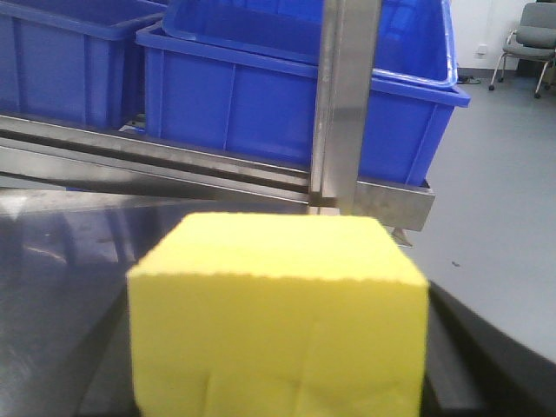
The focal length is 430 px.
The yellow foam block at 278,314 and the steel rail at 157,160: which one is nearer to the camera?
yellow foam block

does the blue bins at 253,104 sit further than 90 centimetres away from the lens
No

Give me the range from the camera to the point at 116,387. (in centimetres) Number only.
7.8

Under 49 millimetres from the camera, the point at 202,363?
No

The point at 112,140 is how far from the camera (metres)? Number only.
0.630

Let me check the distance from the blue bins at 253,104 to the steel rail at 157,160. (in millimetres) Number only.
166

